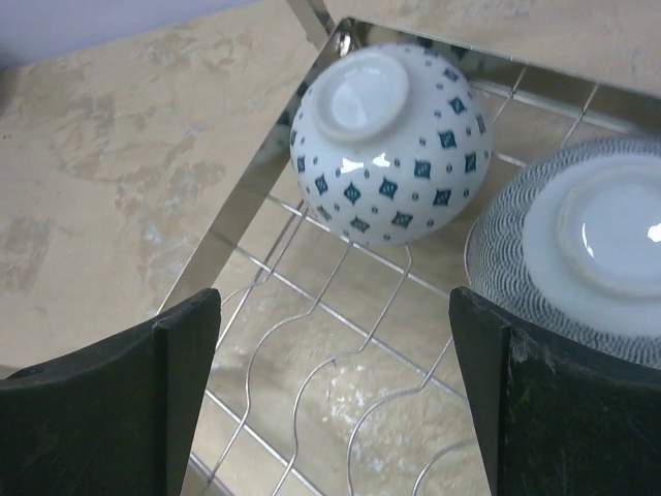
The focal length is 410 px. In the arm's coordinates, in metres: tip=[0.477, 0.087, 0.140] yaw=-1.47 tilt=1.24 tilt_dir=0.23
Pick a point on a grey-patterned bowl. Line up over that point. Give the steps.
Grey-patterned bowl: at (589, 248)
Going straight down, the gripper lands at: (406, 335)
Error right in the picture ≈ 0.091 m
Error up in the picture ≈ 0.017 m
Picture right, in the arm's axes = (cos(yaw), sin(yaw)) = (cos(-1.47), sin(-1.47)) = (0.101, -0.995)
Picture up, in the arm's axes = (-sin(yaw), cos(yaw)) = (0.995, 0.101)
Move = error right * picture right + error up * picture up = 0.091 * (0.101, -0.995) + 0.017 * (0.995, 0.101) = (0.026, -0.089) m
Target = tip + move = (0.477, 0.087) + (0.026, -0.089) = (0.503, -0.002) m
Length of the move = sqrt(0.026^2 + (-0.089)^2) = 0.093 m
Lined up to begin with (within 0.02 m)? 0.093 >= 0.02, so no
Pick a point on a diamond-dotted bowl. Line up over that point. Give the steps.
Diamond-dotted bowl: at (387, 145)
Going straight down, the gripper lands at: (406, 335)
Error right in the picture ≈ 0.018 m (measured in the arm's xy plane; from this camera angle, the point appears left of the landing spot)
Error up in the picture ≈ 0.076 m
Picture right, in the arm's axes = (cos(yaw), sin(yaw)) = (cos(-1.47), sin(-1.47)) = (0.101, -0.995)
Picture up, in the arm's axes = (-sin(yaw), cos(yaw)) = (0.995, 0.101)
Move = error right * picture right + error up * picture up = 0.018 * (0.101, -0.995) + 0.076 * (0.995, 0.101) = (0.077, -0.010) m
Target = tip + move = (0.477, 0.087) + (0.077, -0.010) = (0.554, 0.077) m
Length of the move = sqrt(0.077^2 + (-0.010)^2) = 0.078 m
Lined up to begin with (within 0.02 m)? 0.078 >= 0.02, so no
